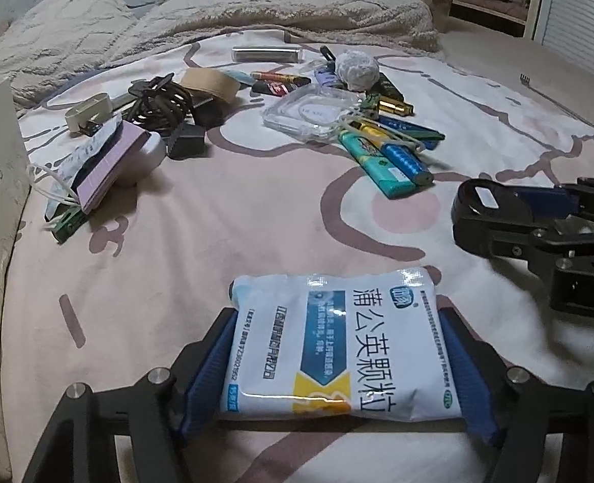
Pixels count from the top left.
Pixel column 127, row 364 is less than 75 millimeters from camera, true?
no
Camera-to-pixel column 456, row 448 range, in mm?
About 77 millimeters.
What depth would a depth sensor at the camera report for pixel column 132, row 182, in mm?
198 millimeters or so.
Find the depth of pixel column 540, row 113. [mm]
Close to 280 millimeters.
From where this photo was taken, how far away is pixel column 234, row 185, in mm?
191 millimeters from the camera.
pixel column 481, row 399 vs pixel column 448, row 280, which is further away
My answer is pixel column 448, row 280.
